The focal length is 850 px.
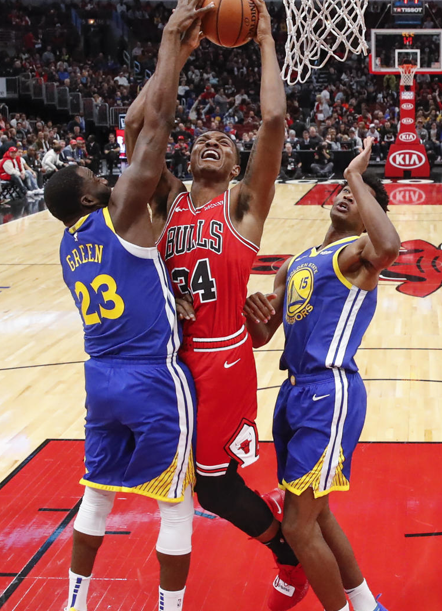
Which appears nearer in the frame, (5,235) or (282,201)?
(5,235)

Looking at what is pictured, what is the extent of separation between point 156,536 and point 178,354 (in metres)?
1.35

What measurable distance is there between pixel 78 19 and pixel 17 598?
102 ft

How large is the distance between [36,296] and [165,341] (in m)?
6.89

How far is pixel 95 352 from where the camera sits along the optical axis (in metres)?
3.24

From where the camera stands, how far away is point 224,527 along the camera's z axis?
4.43 meters

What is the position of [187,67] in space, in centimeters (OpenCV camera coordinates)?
(-114, -821, 2991)

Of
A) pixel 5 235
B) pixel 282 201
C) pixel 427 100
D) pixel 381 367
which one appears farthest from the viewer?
pixel 427 100

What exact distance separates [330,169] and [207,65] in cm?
1056

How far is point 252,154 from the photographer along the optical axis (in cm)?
335

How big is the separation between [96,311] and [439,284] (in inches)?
283

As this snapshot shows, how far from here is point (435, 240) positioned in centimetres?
1240

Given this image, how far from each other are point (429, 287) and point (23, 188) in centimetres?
1101

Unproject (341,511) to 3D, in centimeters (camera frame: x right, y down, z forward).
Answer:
(64, 110, 452)

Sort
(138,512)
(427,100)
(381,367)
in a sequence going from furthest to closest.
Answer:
(427,100) → (381,367) → (138,512)

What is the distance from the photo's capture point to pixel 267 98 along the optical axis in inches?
129

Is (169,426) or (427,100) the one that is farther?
(427,100)

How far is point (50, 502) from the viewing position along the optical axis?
15.5 feet

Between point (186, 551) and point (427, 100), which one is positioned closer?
point (186, 551)

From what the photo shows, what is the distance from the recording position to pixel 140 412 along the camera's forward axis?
311 cm

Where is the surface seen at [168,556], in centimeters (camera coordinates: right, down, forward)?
(-20, 94, 318)

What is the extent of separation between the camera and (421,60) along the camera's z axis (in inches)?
1004

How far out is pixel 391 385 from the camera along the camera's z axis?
652 centimetres
